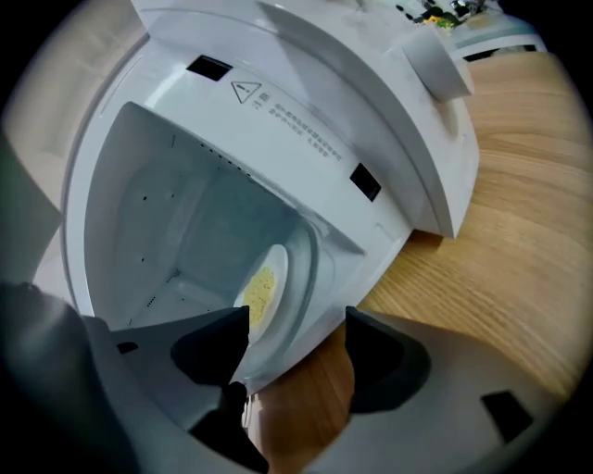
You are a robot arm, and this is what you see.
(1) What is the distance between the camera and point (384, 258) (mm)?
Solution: 94mm
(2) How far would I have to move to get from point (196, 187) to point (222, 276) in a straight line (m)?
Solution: 0.21m
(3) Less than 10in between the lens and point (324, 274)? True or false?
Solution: True
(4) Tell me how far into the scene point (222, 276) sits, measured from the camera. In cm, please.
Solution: 31cm
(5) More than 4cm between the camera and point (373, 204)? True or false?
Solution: True
